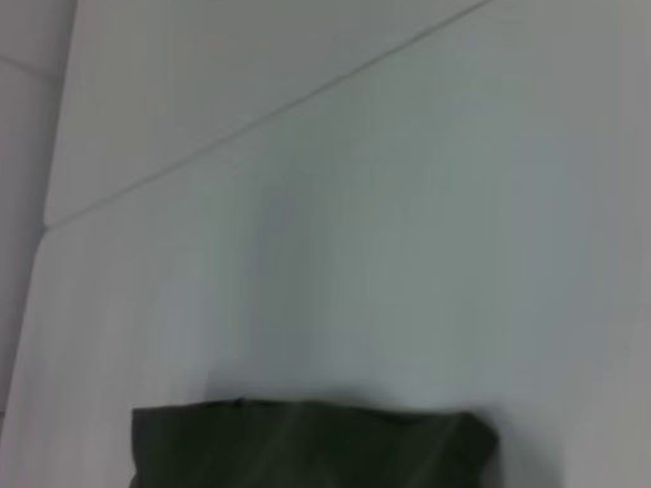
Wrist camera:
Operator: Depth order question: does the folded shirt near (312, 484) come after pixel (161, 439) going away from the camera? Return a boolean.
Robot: false
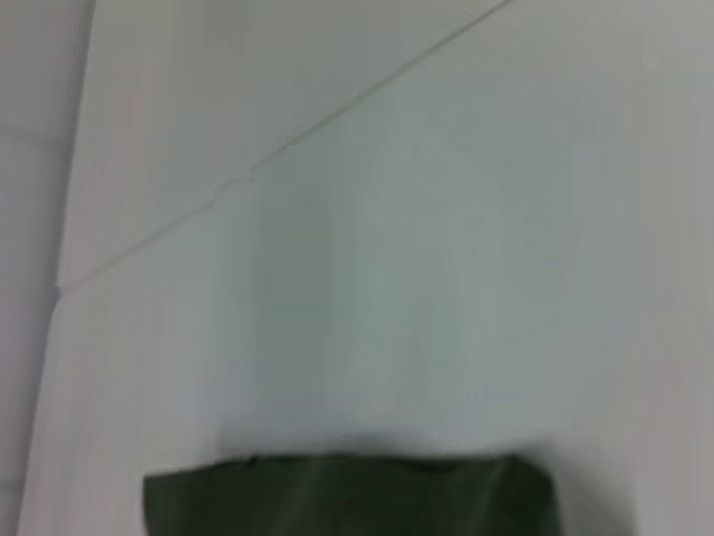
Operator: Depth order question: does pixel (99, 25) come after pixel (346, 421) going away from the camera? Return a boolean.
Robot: true
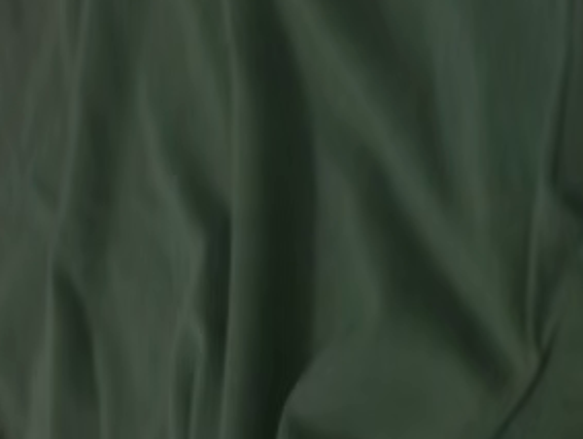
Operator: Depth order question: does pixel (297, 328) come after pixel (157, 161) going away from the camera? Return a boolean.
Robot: false
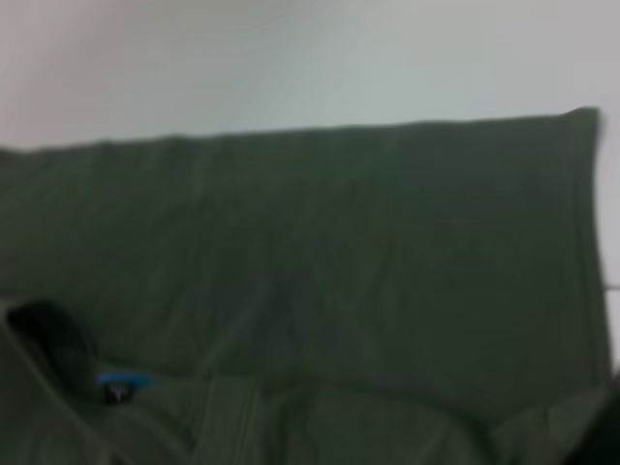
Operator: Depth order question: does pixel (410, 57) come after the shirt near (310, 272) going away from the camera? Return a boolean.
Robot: true
